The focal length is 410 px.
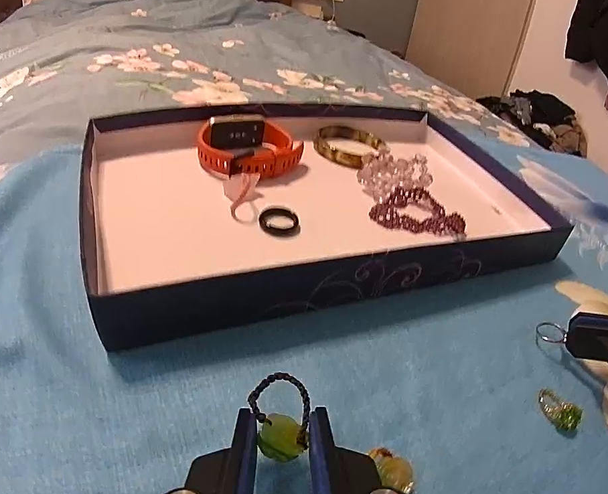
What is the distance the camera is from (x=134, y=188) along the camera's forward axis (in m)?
0.243

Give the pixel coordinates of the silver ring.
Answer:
[548, 333]

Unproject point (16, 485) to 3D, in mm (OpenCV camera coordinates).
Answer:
(-98, 76, 96)

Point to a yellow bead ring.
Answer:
[391,466]

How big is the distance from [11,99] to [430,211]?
0.625 m

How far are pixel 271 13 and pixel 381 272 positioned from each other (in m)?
1.760

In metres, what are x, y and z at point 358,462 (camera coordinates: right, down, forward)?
(0.014, 0.051, 0.089)

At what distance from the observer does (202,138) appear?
26.5cm

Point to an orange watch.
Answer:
[249,150]

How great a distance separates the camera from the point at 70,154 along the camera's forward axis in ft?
0.882

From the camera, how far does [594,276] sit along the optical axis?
0.265 m

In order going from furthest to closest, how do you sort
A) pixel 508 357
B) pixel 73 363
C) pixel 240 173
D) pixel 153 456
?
1. pixel 240 173
2. pixel 508 357
3. pixel 73 363
4. pixel 153 456

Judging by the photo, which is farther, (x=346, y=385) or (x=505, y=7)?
(x=505, y=7)

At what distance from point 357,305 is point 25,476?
16.0cm

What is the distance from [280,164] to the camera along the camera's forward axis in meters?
0.268

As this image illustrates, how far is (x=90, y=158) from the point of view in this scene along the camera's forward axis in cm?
23.0

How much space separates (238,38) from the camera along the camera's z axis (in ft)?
3.622

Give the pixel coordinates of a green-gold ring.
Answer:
[560,412]

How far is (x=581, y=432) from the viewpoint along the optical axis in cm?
15.3

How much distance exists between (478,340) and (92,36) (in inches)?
41.04

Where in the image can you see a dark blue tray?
(316, 294)

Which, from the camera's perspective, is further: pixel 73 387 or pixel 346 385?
pixel 346 385
